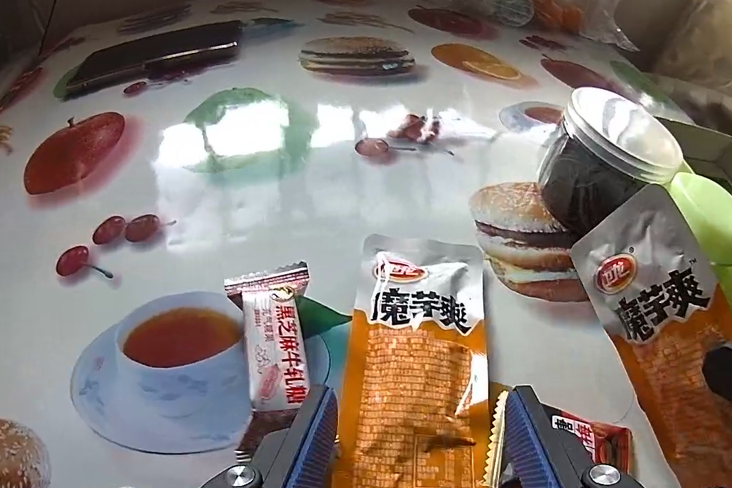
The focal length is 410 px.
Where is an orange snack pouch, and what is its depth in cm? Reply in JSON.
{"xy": [414, 420], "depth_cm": 13.4}
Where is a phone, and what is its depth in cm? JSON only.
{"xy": [213, 42], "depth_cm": 26.7}
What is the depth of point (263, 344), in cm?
12.9
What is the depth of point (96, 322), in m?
0.137
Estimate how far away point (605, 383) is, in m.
0.165
